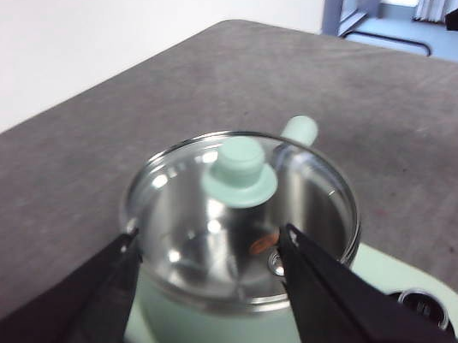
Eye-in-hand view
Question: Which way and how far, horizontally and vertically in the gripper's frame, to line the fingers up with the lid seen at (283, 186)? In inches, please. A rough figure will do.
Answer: Right 2 inches, down 3 inches

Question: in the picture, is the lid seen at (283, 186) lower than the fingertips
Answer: No

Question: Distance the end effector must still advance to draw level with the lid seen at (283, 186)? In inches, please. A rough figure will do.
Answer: Approximately 7 inches

